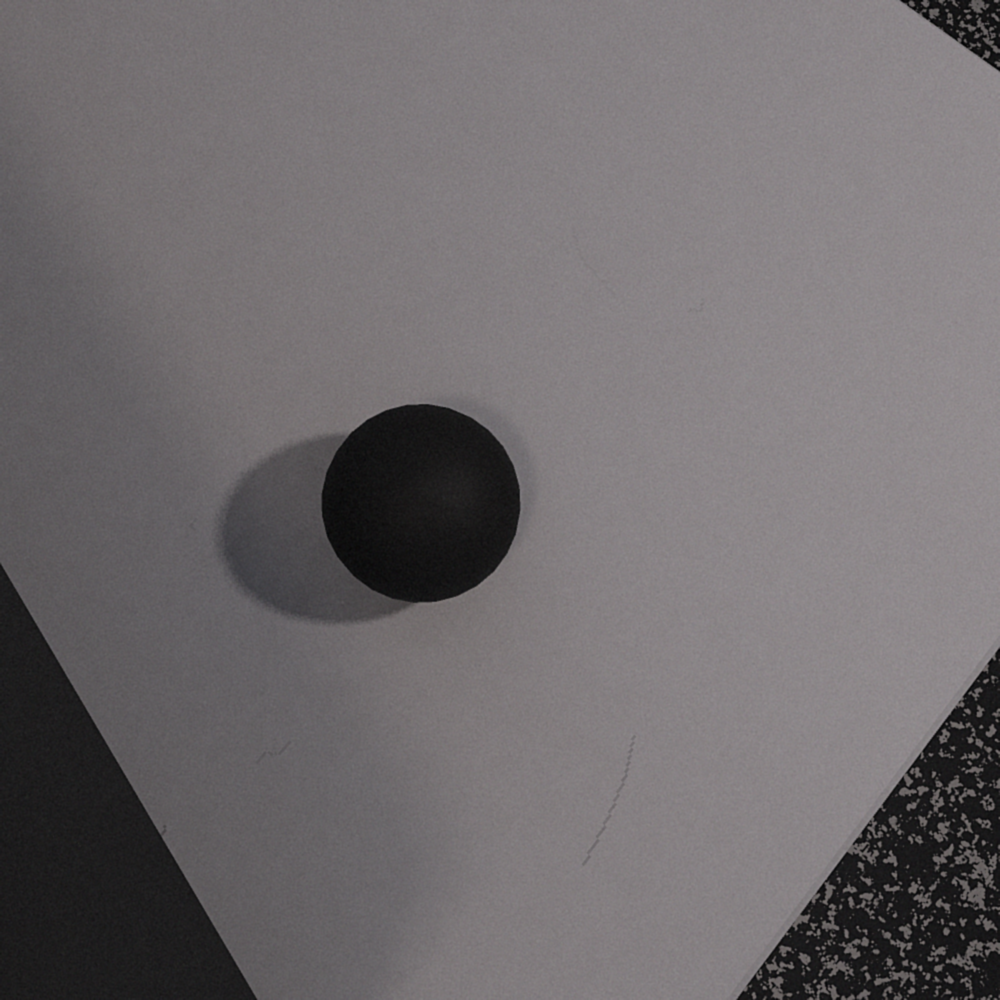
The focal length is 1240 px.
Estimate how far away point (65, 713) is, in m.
0.245
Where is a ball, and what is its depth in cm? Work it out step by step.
Location: (421, 503)
Endpoints: (421, 404), (421, 602)
Apparent span = 602 - 404 = 198 px
Real span ~ 3.8 cm
Depth = focal length * real span / apparent span = 1240 * 3.8 / 198 = 23.8 cm
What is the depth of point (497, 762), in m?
0.259
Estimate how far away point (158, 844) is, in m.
0.250
